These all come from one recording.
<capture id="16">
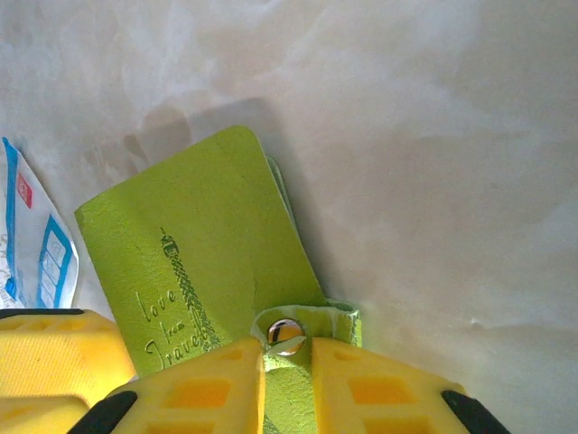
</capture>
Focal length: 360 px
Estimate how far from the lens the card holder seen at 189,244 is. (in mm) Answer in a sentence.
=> The camera is 94 millimetres from the card holder seen at 189,244.
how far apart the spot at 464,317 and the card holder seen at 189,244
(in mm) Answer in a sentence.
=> I get 67 millimetres.
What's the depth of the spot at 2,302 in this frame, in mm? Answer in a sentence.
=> The spot at 2,302 sits about 325 millimetres away.
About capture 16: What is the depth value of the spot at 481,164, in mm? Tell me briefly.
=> Roughly 62 millimetres from the viewpoint.
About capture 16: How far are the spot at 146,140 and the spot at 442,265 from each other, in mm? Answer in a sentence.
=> It's about 102 millimetres.
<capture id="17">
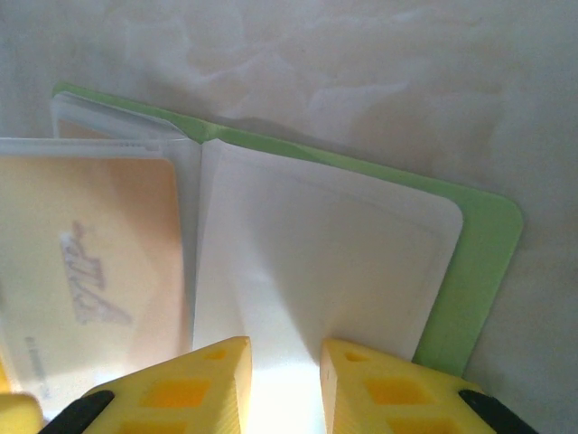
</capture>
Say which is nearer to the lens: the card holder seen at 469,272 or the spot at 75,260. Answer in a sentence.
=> The card holder seen at 469,272 is closer.
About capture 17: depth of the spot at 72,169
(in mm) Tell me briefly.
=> 87 millimetres, roughly.
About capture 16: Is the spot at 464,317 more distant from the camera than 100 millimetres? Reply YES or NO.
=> NO
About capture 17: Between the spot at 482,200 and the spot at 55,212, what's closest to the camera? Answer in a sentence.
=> The spot at 482,200 is the nearer one.
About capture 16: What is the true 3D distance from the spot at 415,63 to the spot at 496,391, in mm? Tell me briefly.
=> Close to 67 millimetres.
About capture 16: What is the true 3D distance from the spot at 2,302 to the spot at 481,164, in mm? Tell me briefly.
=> About 407 millimetres apart.
